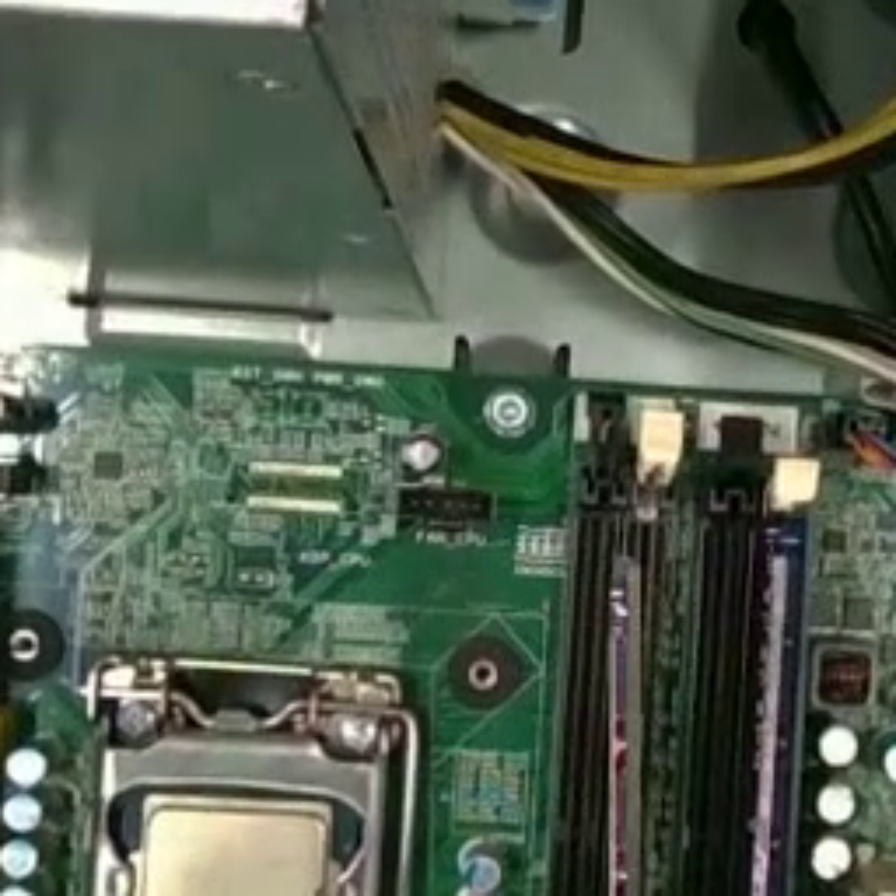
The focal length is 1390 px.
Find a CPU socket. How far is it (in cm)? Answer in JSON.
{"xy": [260, 785], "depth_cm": 22.2}
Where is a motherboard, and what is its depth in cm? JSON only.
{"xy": [113, 761], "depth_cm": 22.1}
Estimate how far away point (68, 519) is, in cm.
22.7
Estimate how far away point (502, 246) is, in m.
0.24
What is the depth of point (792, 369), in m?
0.24
